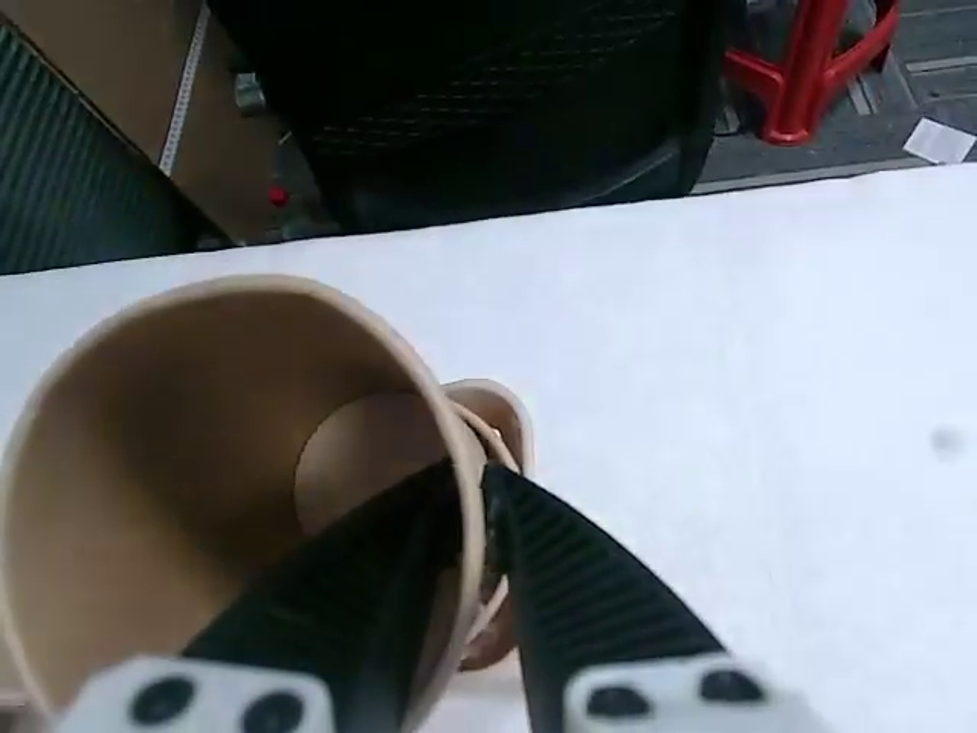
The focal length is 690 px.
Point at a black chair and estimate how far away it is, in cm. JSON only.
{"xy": [460, 90], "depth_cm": 59.7}
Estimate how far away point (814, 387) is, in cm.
33.8
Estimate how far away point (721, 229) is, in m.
0.385
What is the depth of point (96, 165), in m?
1.048
